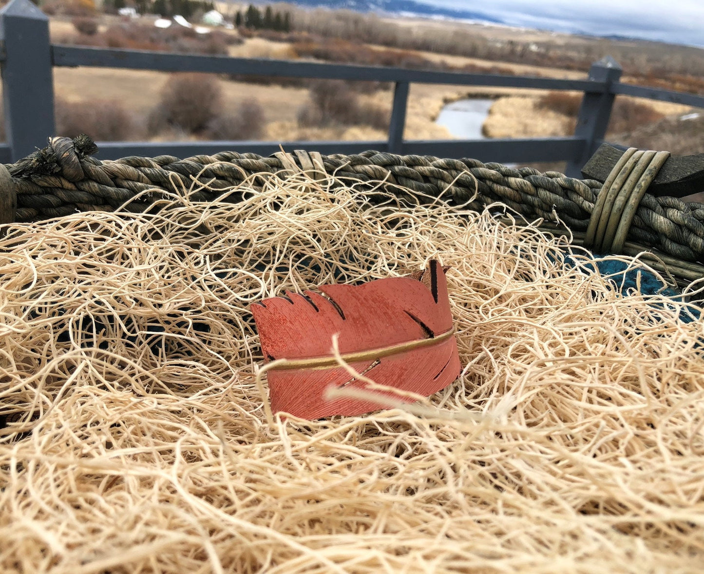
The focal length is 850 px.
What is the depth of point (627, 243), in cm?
149.7
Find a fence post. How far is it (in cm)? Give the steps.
Position in the image: (594, 112)
Edge pixels: (576, 177), (611, 57)
Apparent span = sqrt((611 - 576)^2 + (177 - 57)^2) = 125 px
True span ≈ 42.0 cm
Depth = focal length * true span / apparent span = 850 * 42.0 / 125 = 285.6 cm
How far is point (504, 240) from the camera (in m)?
1.461
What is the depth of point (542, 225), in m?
1.532
